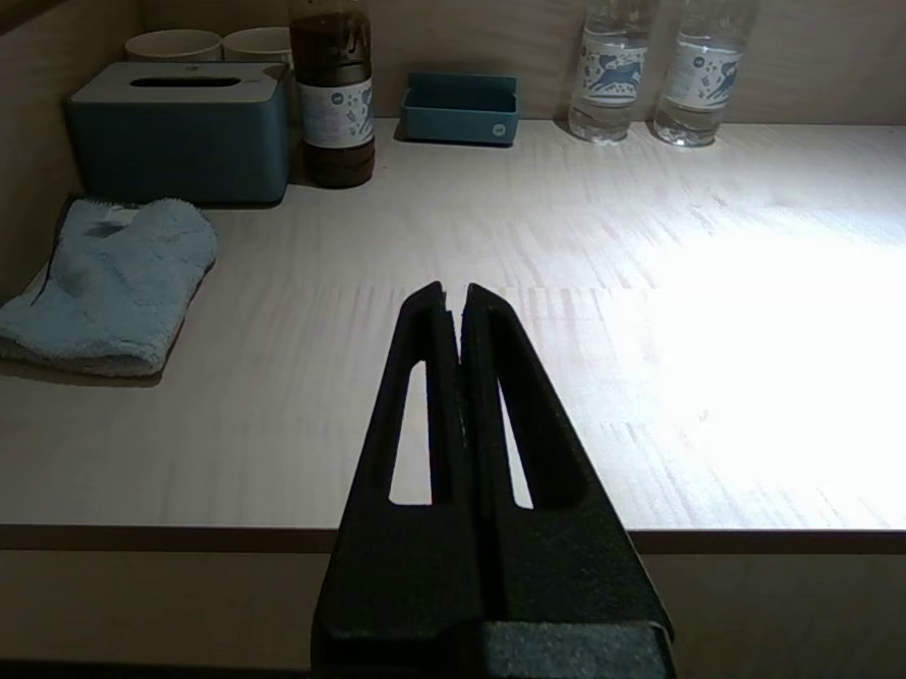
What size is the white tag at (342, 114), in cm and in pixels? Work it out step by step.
Actual size: about 5.7 cm
Opposite edges: (303, 116), (372, 113)
Size in the image = sqrt((372 - 303)^2 + (116 - 113)^2) = 69 px
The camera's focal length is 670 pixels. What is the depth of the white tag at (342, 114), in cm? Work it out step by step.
Distance = focal length * actual size / size in the image = 670 * 5.7 / 69 = 55.3 cm
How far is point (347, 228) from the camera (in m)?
0.525
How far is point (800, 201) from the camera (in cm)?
57.5
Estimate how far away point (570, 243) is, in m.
0.513
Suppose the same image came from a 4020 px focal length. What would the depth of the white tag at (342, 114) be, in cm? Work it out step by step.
Distance = focal length * actual size / size in the image = 4020 * 5.7 / 69 = 332.1 cm
